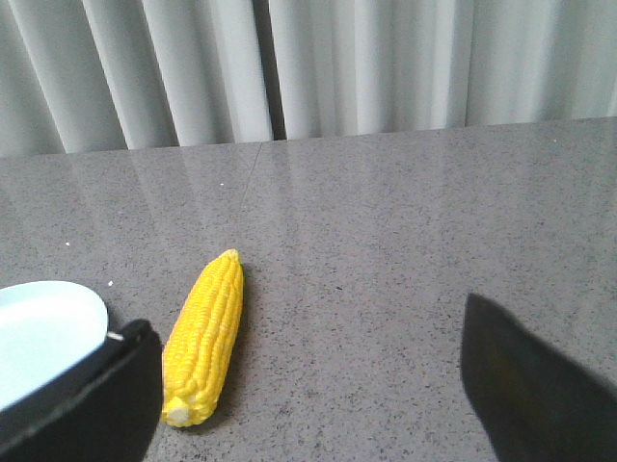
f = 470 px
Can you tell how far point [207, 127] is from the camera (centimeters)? 77.2 centimeters
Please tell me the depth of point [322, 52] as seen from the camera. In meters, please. 0.700 meters
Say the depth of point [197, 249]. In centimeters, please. 51.7 centimeters
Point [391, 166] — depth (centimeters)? 63.9 centimeters
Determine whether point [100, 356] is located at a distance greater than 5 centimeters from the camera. Yes
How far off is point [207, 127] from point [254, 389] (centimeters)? 51.4 centimeters
